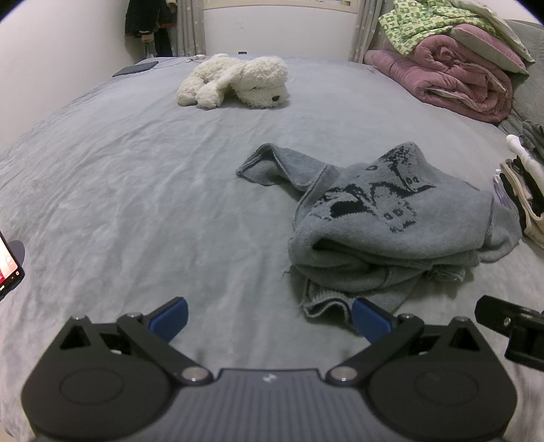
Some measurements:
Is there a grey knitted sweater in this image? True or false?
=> true
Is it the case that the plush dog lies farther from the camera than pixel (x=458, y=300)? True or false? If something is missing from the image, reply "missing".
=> true
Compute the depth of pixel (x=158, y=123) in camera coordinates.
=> 17.5 inches
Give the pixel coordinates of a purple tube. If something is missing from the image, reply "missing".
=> missing
